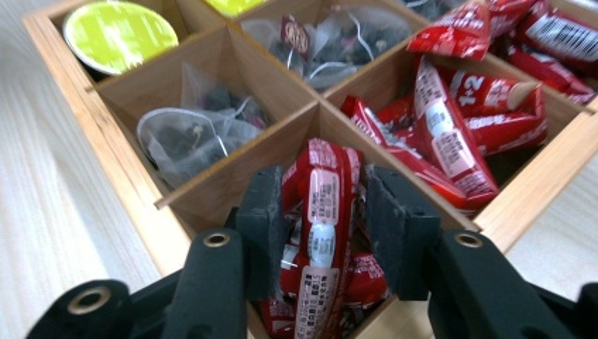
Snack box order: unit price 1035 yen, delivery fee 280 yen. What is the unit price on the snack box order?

The unit price is 1035 yen.

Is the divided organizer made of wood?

Yes, it looks like light wood.

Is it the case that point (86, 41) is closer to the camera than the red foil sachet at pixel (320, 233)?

No.

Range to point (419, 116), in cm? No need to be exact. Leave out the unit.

12

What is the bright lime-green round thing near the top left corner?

It looks like a coffee capsule or small tub with a green lid.

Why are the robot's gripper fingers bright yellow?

They aren't yellow; they're black.

